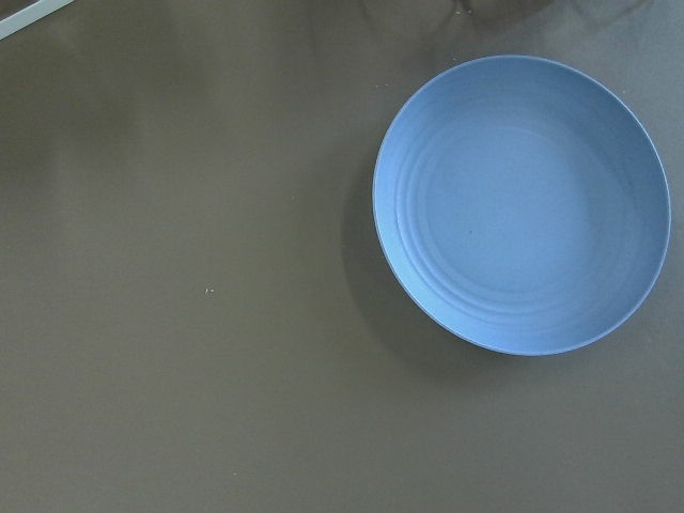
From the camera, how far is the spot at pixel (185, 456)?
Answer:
Around 34.8 centimetres
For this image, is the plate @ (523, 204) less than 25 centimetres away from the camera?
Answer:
No
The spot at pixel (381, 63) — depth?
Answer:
Around 39.9 centimetres
